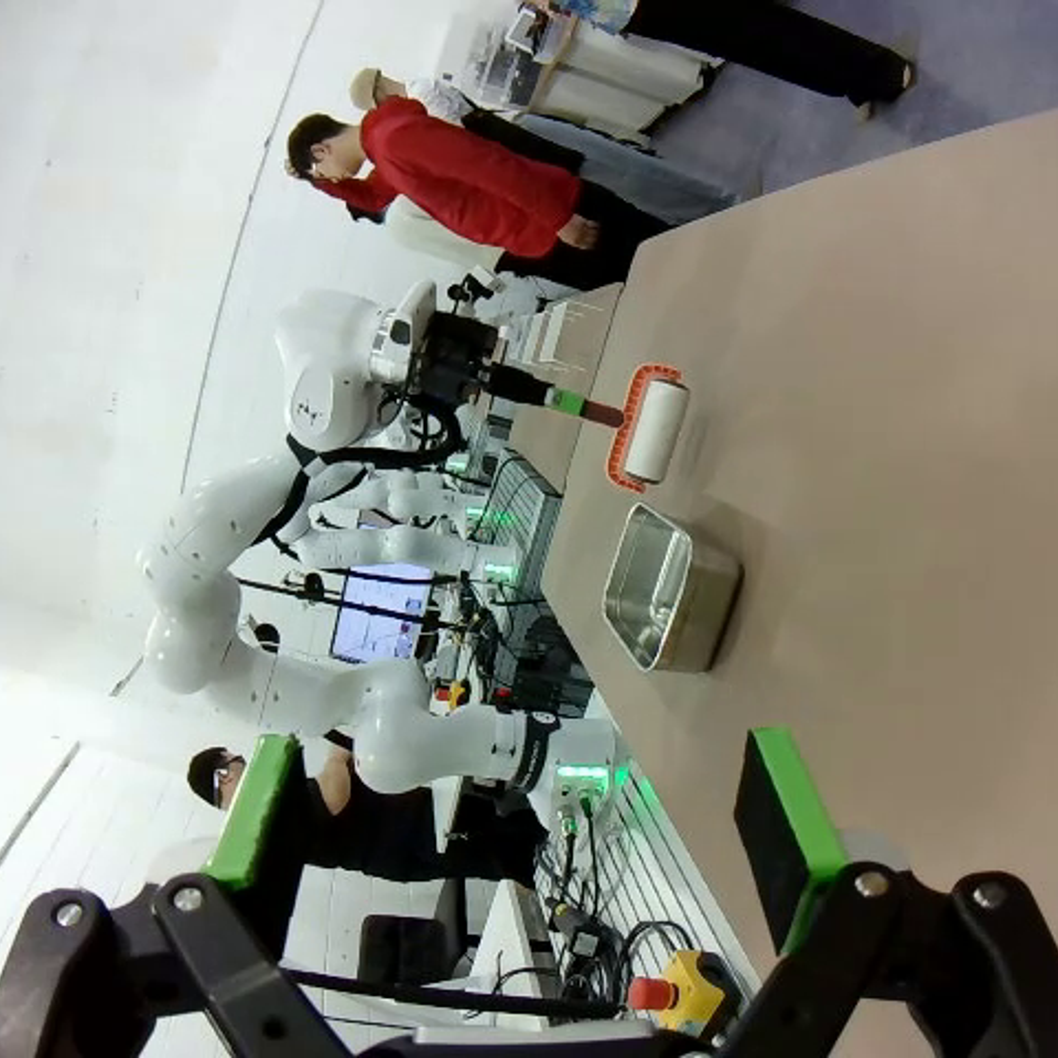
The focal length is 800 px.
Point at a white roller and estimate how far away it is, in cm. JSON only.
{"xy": [664, 402], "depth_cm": 79.7}
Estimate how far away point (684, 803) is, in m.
0.658
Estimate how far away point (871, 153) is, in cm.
211.9
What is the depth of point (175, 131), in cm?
367.4
